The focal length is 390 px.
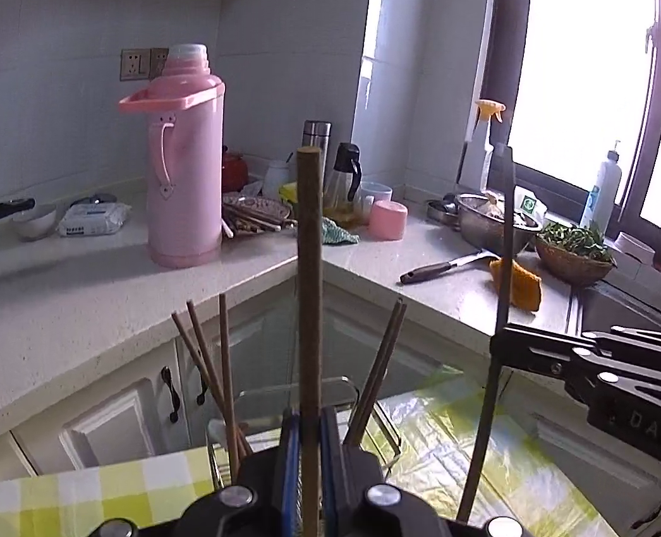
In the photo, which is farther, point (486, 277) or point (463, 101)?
point (463, 101)

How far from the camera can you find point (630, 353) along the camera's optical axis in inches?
5.83

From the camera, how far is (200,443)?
0.701m

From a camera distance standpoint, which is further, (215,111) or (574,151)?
(574,151)

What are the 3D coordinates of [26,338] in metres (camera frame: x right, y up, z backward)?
(-0.414, -0.080, -0.409)

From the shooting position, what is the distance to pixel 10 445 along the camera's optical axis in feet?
1.103

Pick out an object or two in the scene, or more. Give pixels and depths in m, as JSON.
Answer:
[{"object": "checked cloth", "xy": [71, 504], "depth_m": 0.307}]

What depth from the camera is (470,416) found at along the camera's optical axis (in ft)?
1.764

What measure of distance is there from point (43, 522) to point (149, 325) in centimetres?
29.7

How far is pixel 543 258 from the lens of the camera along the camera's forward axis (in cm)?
86.7

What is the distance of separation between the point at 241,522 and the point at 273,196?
0.910m

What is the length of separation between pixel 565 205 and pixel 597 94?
386 mm

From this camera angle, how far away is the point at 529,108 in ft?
3.460

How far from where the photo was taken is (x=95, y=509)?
1.022ft

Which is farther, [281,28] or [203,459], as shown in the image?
[281,28]

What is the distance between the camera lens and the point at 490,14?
2.978ft

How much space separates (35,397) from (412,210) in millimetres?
1013

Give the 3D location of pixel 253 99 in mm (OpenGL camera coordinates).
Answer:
(-205, 477, -1003)
